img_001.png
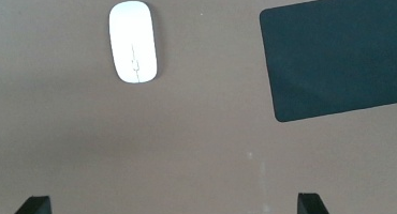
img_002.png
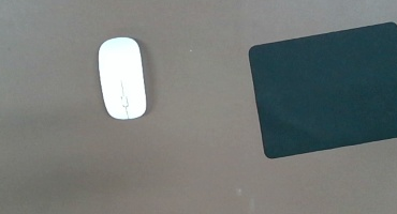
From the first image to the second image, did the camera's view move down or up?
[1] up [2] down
[1]
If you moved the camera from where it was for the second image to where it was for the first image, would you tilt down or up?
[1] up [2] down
[2]
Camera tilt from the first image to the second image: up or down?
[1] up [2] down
[1]
